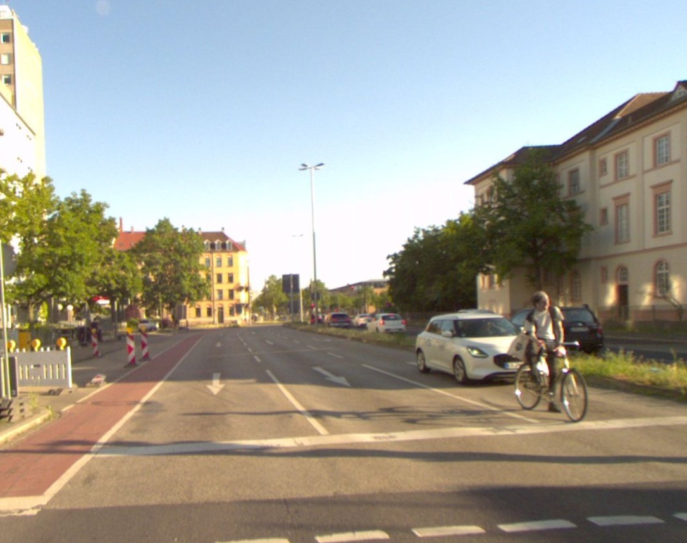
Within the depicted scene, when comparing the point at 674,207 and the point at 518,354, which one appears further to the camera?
the point at 674,207

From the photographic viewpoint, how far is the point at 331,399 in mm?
11602

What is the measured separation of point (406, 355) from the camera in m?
21.4

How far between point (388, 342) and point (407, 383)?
13384mm

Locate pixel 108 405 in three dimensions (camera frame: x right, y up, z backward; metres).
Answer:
(-4.99, -2.82, -11.15)

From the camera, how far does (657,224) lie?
1626 inches

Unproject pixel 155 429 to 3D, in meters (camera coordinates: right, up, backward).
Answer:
(-3.06, -2.53, -8.67)

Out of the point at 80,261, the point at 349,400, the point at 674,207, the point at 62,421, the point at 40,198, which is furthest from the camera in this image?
the point at 674,207

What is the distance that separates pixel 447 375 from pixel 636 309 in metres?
33.0

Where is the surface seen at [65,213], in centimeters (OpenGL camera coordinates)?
(-1496, 319, -2858)

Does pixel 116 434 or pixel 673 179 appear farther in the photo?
pixel 673 179

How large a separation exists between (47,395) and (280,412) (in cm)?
690

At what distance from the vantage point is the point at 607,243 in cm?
4582

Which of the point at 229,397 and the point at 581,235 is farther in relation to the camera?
the point at 581,235

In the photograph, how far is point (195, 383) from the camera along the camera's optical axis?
47.0 feet

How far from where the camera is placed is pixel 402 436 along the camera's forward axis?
7.95 meters

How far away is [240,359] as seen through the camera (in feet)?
72.9

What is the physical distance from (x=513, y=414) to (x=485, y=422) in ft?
2.37

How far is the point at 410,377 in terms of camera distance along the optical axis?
1503 centimetres

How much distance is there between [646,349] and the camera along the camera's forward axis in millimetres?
23629

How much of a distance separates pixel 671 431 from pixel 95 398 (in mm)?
10528

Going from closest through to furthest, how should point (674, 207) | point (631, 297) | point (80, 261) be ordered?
point (80, 261) → point (674, 207) → point (631, 297)

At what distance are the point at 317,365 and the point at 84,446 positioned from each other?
11.7 metres
